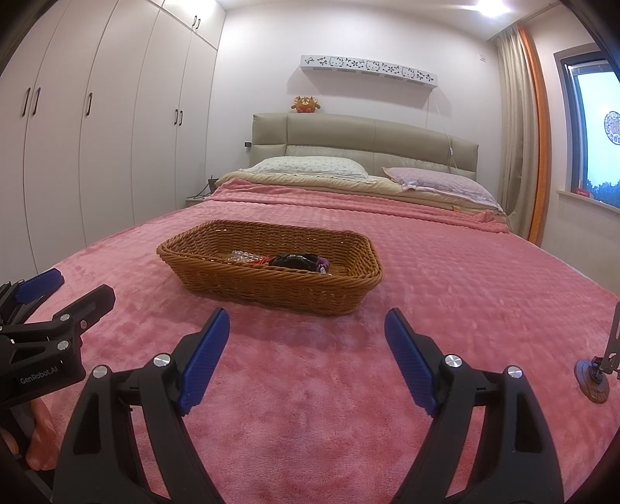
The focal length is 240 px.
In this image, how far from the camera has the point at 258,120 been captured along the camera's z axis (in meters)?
1.641

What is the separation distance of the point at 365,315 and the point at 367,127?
168.5cm

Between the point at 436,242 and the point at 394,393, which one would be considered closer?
the point at 394,393

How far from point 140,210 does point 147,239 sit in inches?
40.86

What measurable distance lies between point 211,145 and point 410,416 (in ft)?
7.487

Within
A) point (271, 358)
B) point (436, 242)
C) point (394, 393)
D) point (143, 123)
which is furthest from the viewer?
point (143, 123)

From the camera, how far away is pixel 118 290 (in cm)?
26.5

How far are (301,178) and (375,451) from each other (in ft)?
3.946

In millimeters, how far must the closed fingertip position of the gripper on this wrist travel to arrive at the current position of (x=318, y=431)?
89

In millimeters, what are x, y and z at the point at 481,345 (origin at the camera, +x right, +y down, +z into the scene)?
(202, 109, 211)

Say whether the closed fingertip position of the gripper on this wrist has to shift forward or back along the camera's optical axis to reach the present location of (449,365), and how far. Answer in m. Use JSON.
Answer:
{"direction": "back", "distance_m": 0.067}

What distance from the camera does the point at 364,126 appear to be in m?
1.579

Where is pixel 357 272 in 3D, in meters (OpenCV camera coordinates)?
(0.067, 0.028, 0.328)

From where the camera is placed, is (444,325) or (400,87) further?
(400,87)

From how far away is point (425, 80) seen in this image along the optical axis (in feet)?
4.755

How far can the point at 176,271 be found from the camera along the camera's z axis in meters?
0.275

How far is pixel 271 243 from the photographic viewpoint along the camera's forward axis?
1.350ft

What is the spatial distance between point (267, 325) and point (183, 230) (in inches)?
17.49

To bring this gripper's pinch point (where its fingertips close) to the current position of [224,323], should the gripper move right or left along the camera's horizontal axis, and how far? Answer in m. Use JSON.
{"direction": "left", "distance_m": 0.040}

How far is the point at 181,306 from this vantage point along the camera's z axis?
0.855ft

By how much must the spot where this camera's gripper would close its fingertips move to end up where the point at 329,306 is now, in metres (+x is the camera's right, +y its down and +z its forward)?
(0.022, 0.025, 0.136)

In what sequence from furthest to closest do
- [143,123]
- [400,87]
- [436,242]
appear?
[400,87] → [143,123] → [436,242]

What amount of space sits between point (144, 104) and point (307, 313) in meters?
1.610

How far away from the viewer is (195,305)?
265mm

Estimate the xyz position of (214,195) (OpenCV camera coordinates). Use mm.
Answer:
(-473, -283, 1104)

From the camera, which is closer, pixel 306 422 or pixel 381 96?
pixel 306 422

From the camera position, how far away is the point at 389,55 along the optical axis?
57.97 inches
